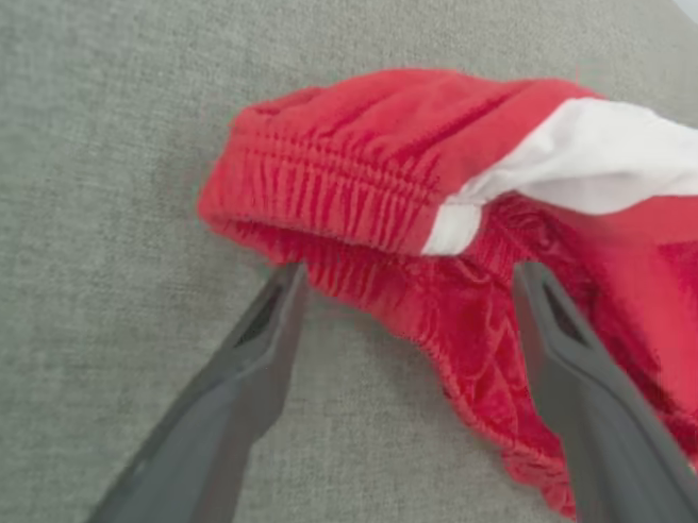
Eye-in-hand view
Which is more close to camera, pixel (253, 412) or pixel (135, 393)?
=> Pixel (253, 412).
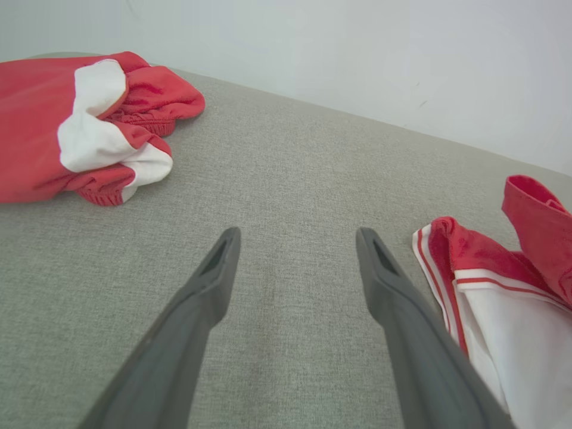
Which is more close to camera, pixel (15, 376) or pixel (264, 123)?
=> Pixel (15, 376).
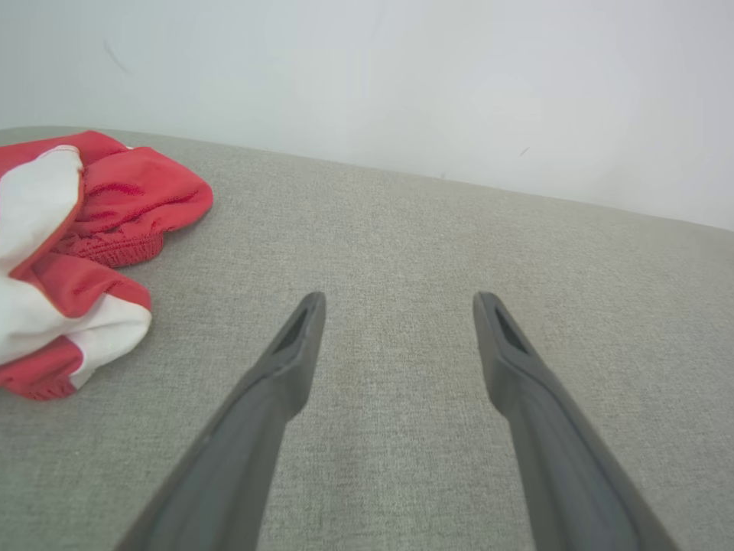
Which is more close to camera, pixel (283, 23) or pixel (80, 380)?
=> Pixel (80, 380).
